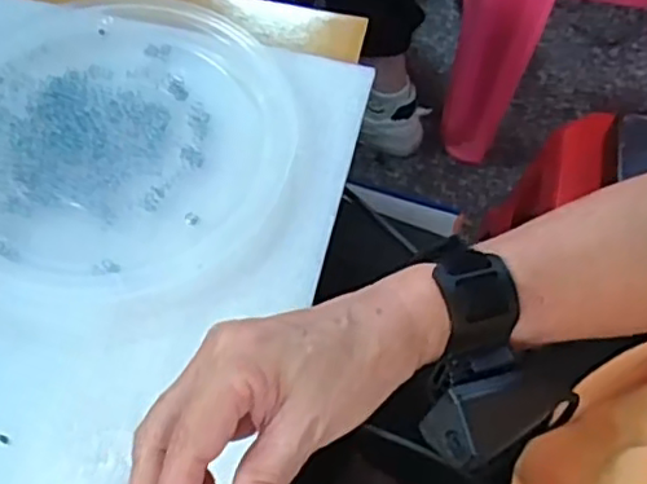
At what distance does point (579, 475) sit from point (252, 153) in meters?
0.281

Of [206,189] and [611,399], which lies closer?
[611,399]

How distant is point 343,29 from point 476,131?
1.804 ft

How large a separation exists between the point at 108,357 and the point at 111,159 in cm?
13.8

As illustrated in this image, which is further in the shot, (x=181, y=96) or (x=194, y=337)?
(x=181, y=96)

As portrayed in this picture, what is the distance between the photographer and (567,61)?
1185 mm

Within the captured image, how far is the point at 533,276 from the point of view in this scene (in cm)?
36.1

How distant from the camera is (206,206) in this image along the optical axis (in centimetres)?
47.7

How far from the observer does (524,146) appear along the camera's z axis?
1110mm

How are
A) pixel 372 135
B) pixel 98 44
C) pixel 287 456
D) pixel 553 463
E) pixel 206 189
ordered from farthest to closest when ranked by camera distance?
pixel 372 135, pixel 98 44, pixel 206 189, pixel 553 463, pixel 287 456

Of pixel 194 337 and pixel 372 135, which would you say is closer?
pixel 194 337

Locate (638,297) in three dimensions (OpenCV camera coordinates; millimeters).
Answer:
(155, 27, 369)

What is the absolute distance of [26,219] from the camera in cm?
46.5

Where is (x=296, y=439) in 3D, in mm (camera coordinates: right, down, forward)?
(-11, 80, 300)

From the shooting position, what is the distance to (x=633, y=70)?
1.180 meters

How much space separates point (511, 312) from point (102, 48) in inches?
14.17

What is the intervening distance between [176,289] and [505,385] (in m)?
0.200

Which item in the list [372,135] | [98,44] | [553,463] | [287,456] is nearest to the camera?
[287,456]

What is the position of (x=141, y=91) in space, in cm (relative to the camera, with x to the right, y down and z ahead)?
(-13.0, -10.8, 52.1)

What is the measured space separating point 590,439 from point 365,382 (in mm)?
168

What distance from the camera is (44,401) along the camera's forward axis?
41.2cm

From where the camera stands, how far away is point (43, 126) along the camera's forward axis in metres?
0.497

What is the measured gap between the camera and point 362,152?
1.106m
